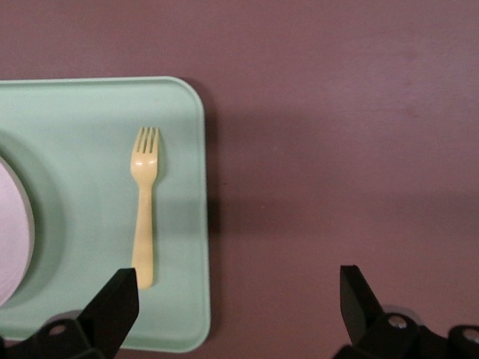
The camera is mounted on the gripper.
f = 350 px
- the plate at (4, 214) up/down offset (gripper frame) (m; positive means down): 0.030
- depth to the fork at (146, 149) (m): 0.317
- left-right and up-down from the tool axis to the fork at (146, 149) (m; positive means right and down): [-0.094, -0.039]
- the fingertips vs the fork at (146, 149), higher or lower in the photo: lower
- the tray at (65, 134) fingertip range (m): 0.255
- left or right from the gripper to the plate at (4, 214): left
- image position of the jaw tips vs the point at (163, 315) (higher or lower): higher
